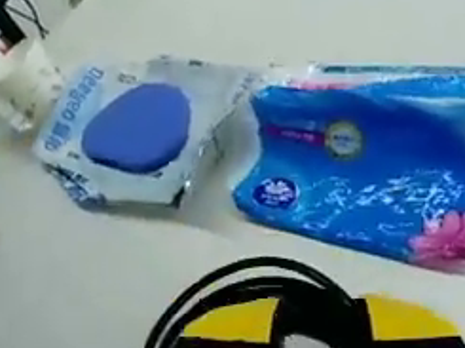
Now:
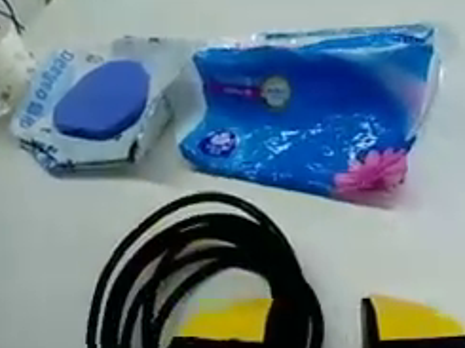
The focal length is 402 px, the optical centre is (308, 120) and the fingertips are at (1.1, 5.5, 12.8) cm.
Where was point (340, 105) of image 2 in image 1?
[416, 159]
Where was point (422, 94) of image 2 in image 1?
out of view
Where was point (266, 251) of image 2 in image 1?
[332, 318]
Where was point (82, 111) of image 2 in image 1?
[115, 138]
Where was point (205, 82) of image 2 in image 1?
[262, 124]
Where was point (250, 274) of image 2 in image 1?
[314, 341]
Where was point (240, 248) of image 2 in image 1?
[302, 312]
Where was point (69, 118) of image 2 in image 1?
[100, 146]
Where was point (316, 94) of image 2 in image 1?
[389, 145]
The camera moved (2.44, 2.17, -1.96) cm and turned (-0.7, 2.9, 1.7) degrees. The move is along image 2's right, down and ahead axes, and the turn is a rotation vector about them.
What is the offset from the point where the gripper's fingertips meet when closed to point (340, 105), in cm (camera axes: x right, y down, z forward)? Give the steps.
In image 1: (416, 159)
Lens distortion: small
With the camera's turn undone = (416, 159) rotated by (0.7, -2.9, -1.7) degrees = (395, 151)
Parallax in x = 395 − 340 = 55 px
Pixels from centre = 395 − 308 = 87 px
Depth = (focal length × move right − pixels from centre × move ahead) ÷ parallax = (402 × 2.44 − 87 × (-1.96)) ÷ 55 = (980.88 − (-170.52)) ÷ 55 = 1151.4 ÷ 55 = 20.9 cm
Right of the camera = (x − centre x) × depth ÷ focal length = (340 − 308) × 20.9 ÷ 402 = 1.7 cm
Down from the camera = (y − centre y) × depth ÷ focal length = (105 − 120) × 20.9 ÷ 402 = -0.8 cm
From the fingertips = (right, down, depth) − fingertips = (1.7, -0.8, 20.9) − (1.1, 5.5, 12.8) = (0.6, -6.3, 8.1) cm
Between the fingers? no
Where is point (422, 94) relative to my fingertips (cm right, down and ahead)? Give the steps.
In image 1: out of view, so can't triangulate
Depth ≈ 17.5 cm
Right of the camera ≈ 5.1 cm
Down from the camera ≈ -1.2 cm
From the fingertips = (right, down, depth) − fingertips = (5.1, -1.2, 17.5) − (1.1, 5.5, 12.8) = (4.0, -6.7, 4.7) cm
Between the fingers? no
